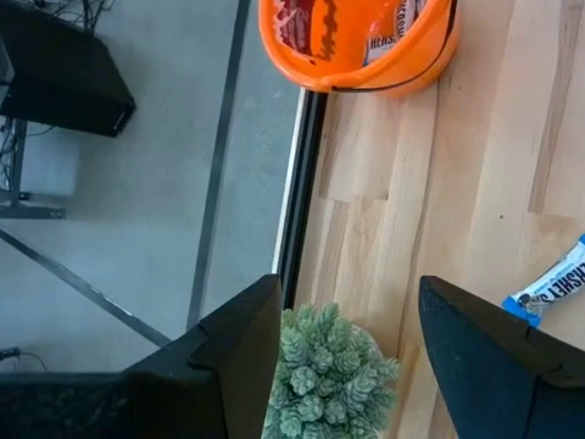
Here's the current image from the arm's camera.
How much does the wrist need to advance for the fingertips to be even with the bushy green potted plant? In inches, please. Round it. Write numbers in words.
Seven inches.
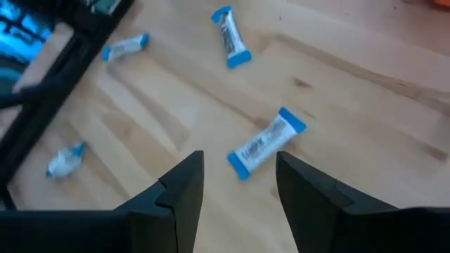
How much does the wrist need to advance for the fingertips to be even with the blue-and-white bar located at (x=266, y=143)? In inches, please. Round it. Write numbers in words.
Six inches.
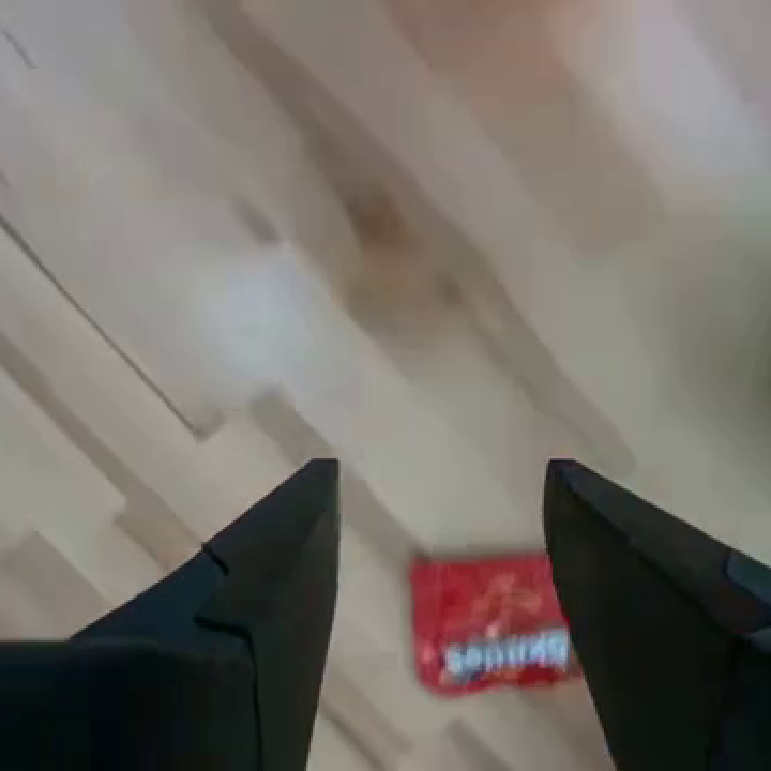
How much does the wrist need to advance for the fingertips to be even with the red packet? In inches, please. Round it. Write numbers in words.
Six inches.
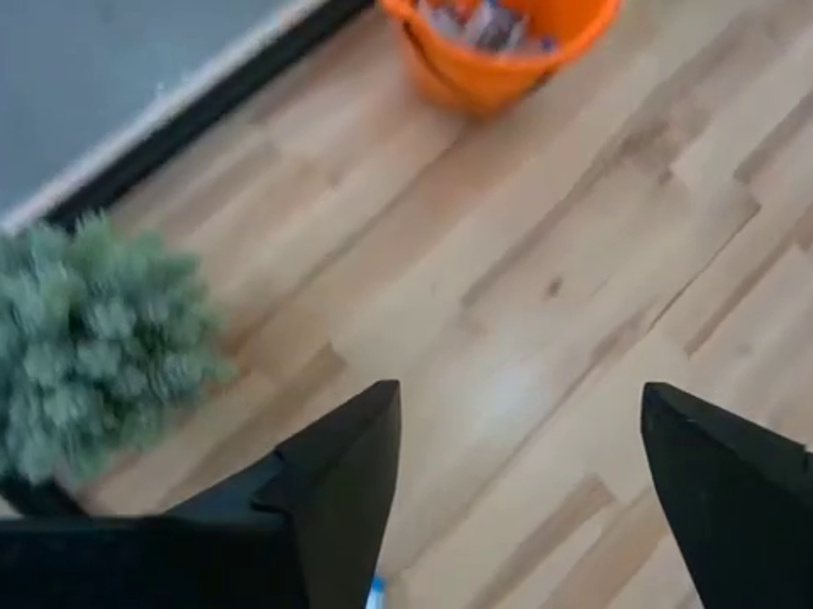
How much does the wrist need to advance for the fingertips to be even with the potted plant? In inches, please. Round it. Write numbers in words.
Six inches.
